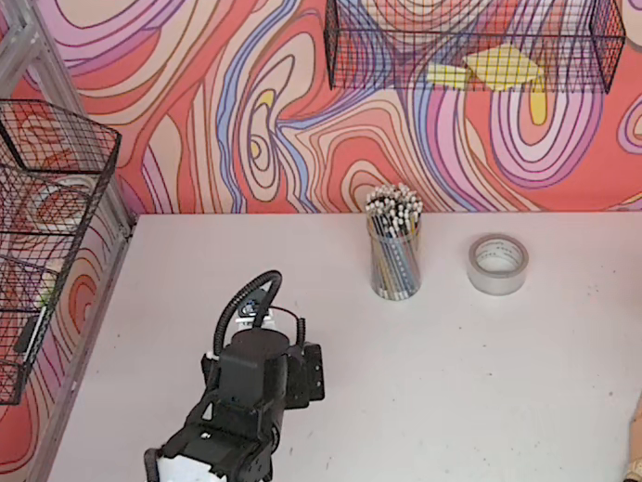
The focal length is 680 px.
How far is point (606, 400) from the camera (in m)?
1.00
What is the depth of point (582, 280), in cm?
115.0
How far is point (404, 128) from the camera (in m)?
1.14
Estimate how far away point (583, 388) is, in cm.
100.9
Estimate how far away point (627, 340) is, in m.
1.06
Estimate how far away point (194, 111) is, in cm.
110.5
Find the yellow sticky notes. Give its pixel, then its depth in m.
(497, 67), 0.932 m
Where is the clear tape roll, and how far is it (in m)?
(495, 263), 1.151 m
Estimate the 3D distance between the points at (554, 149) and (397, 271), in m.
0.36
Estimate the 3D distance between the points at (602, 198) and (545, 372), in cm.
40.3
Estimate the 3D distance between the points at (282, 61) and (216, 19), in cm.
10.9
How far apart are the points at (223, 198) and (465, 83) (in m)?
0.56
